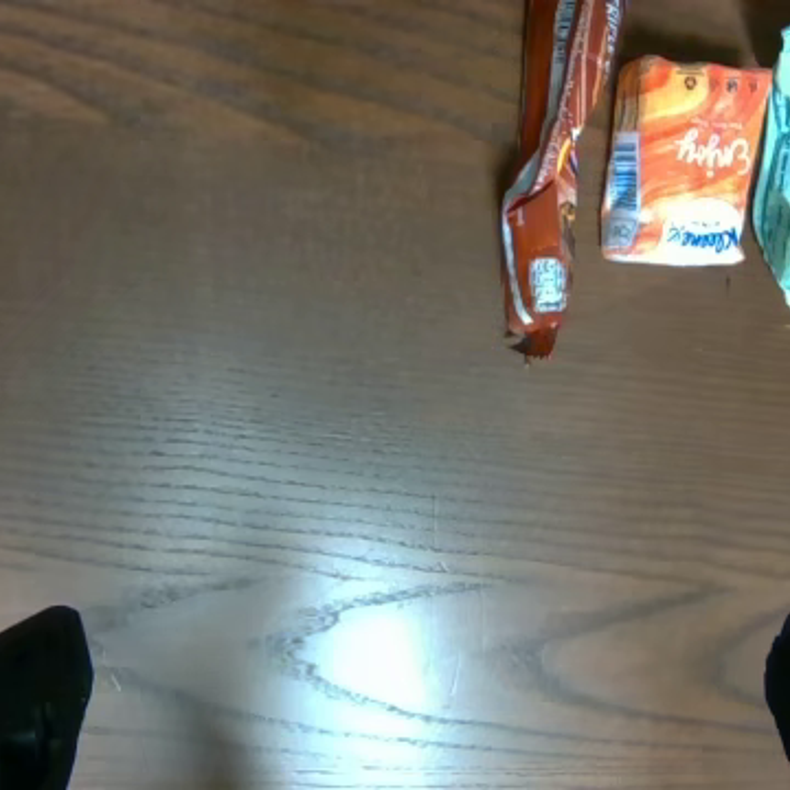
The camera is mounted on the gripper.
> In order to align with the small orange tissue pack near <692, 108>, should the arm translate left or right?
right
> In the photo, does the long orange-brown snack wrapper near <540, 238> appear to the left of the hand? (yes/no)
no
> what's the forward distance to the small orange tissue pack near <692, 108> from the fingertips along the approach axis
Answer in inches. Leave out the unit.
8.1
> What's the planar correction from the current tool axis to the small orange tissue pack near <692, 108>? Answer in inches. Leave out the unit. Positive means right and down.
(3.8, -2.1)
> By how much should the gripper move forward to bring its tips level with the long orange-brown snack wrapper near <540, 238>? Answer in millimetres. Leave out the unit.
183
